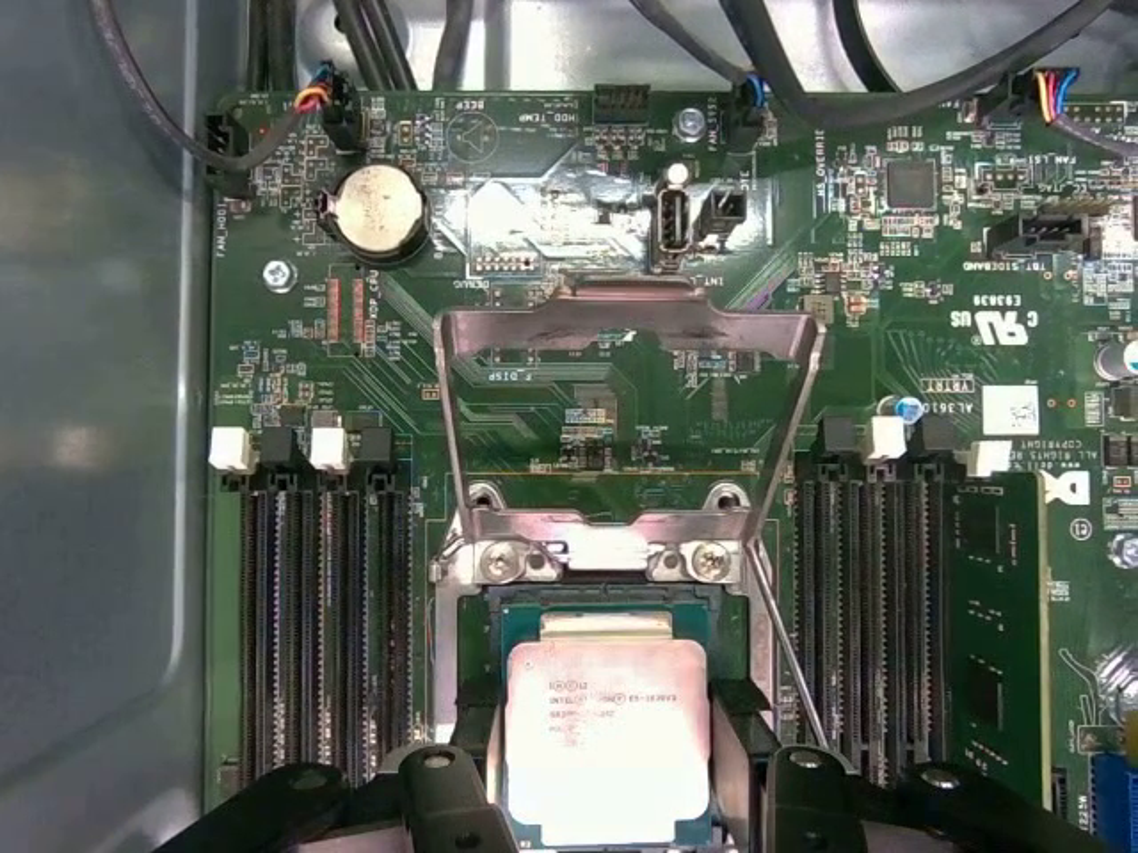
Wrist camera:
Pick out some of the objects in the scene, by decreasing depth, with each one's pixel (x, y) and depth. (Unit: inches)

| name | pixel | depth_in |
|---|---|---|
| black cable | [285, 47] | 7.0 |
| black cable | [452, 50] | 7.0 |
| black cable | [255, 70] | 6.9 |
| black cable | [392, 54] | 6.9 |
| black cable | [856, 45] | 6.7 |
| square black chip | [909, 183] | 6.4 |
| black memory slot | [808, 534] | 6.3 |
| black memory slot | [829, 695] | 6.2 |
| black memory slot | [856, 711] | 6.2 |
| black memory slot | [875, 658] | 6.2 |
| metal CPU socket bracket | [488, 542] | 6.2 |
| black memory slot | [354, 581] | 6.2 |
| black memory slot | [898, 683] | 6.2 |
| green motherboard | [950, 537] | 6.1 |
| black cable | [856, 109] | 6.1 |
| black cable | [116, 38] | 4.9 |

